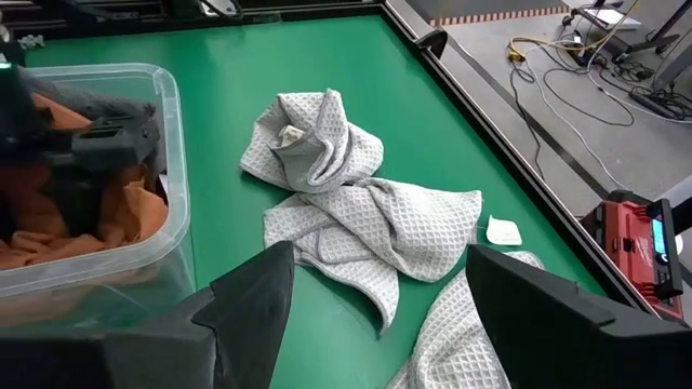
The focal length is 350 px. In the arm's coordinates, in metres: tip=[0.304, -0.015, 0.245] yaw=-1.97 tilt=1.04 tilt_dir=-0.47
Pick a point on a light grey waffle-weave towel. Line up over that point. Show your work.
Light grey waffle-weave towel: at (452, 362)
Where the gripper would land: below the image
Gap right in the image ≈ 0.103 m
Gap up in the image ≈ 0.023 m
Image right, in the arm's axes = (cos(yaw), sin(yaw)) = (cos(-1.97), sin(-1.97)) = (-0.389, -0.921)
Image up, in the arm's axes = (-sin(yaw), cos(yaw)) = (0.921, -0.389)
Move = gap right · image right + gap up · image up = 0.103 · (-0.389, -0.921) + 0.023 · (0.921, -0.389) = (-0.019, -0.104) m
Target = tip + move = (0.304, -0.015) + (-0.019, -0.104) = (0.285, -0.119) m
Distance to move = √((-0.019)² + (-0.104)²) = 0.106 m
Lined up already (within 0.02 m)? 0.106 ≥ 0.02, so no
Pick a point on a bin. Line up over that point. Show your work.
Bin: at (58, 287)
Where the gripper would land: below the image
Gap right in the image ≈ -0.159 m
Gap up in the image ≈ 0.025 m
Image right, in the arm's axes = (cos(yaw), sin(yaw)) = (cos(-1.97), sin(-1.97)) = (-0.389, -0.921)
Image up, in the arm's axes = (-sin(yaw), cos(yaw)) = (0.921, -0.389)
Move = gap right · image right + gap up · image up = -0.159 · (-0.389, -0.921) + 0.025 · (0.921, -0.389) = (0.085, 0.137) m
Target = tip + move = (0.304, -0.015) + (0.085, 0.137) = (0.389, 0.122) m
Distance to move = √(0.085² + 0.137²) = 0.161 m
Lined up already (within 0.02 m)? 0.161 ≥ 0.02, so no
